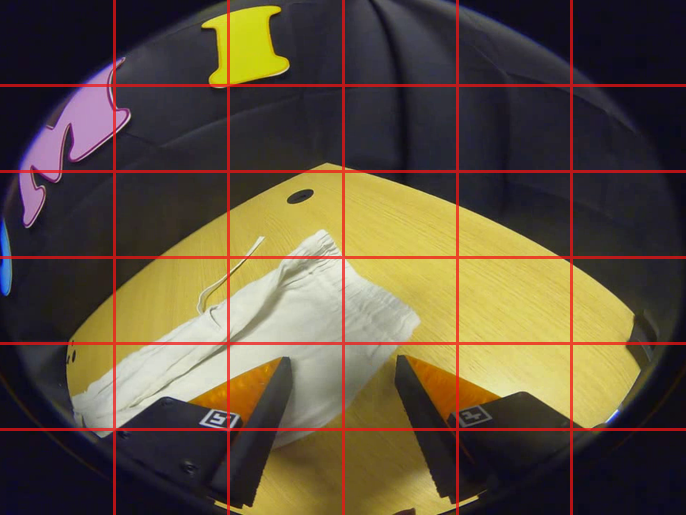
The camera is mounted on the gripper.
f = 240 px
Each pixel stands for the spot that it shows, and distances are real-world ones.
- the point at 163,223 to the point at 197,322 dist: 12.6 in
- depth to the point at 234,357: 6.9 in
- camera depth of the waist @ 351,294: 8.1 in
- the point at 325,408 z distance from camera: 5.2 in
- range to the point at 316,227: 12.6 in
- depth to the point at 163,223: 14.7 in
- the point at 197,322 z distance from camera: 8.2 in
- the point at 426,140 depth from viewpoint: 17.6 in
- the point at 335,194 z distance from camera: 15.3 in
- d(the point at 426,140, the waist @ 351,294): 18.2 in
